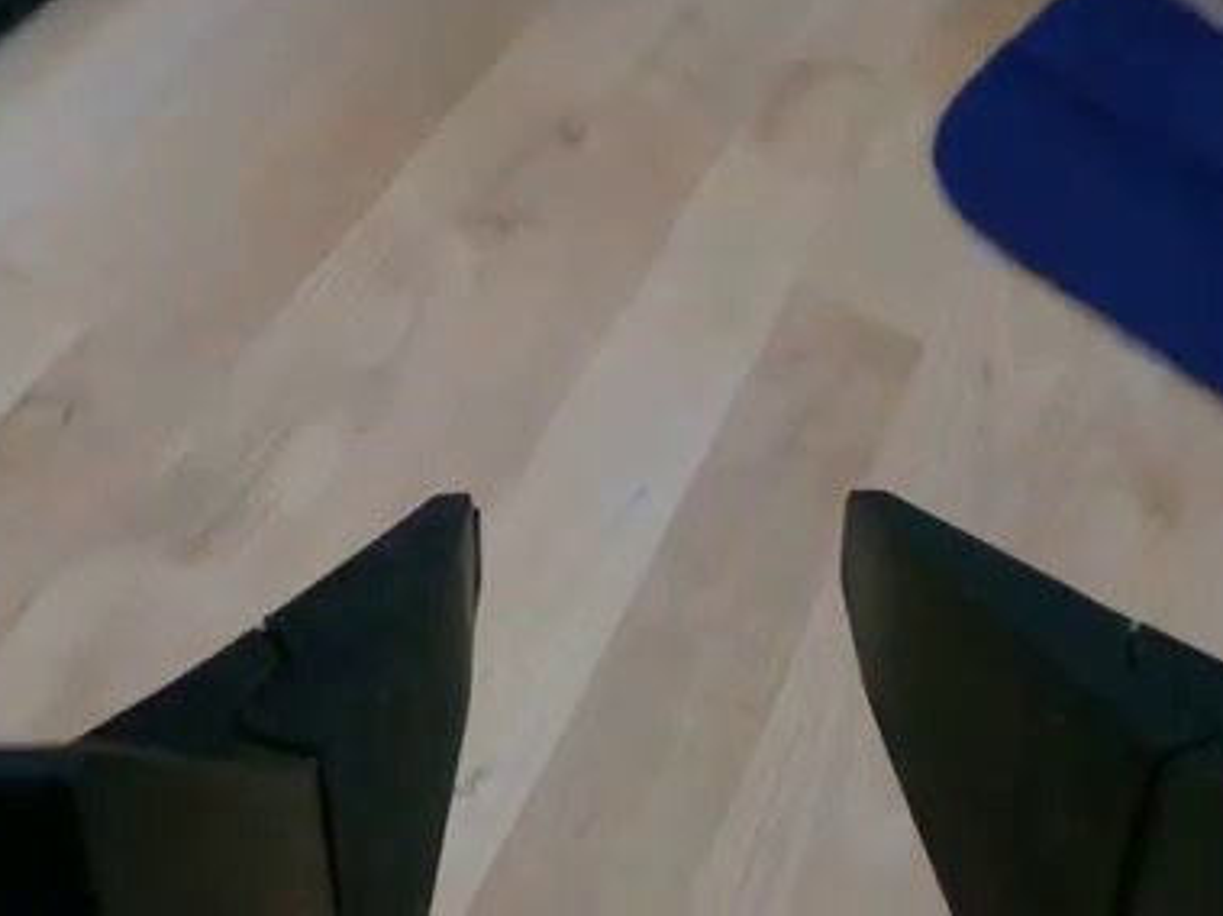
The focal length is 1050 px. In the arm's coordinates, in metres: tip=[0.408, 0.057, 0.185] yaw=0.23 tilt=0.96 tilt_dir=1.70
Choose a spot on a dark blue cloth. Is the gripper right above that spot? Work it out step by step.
Dark blue cloth: at (1221, 204)
Going straight down, the gripper lands at: (502, 841)
Offset right in the image: about 0.268 m
Offset up in the image: about 0.223 m
Image right, in the arm's axes = (cos(yaw), sin(yaw)) = (cos(0.23), sin(0.23)) = (0.974, 0.228)
Image up, in the arm's axes = (-sin(yaw), cos(yaw)) = (-0.228, 0.974)
Move = offset right * image right + offset up * image up = 0.268 * (0.974, 0.228) + 0.223 * (-0.228, 0.974) = (0.210, 0.278) m
Goal = tip + move = (0.408, 0.057) + (0.210, 0.278) = (0.618, 0.335) m
Length of the move = sqrt(0.210^2 + 0.278^2) = 0.348 m
Lined up (within 0.02 m)? 0.348 >= 0.02, so no
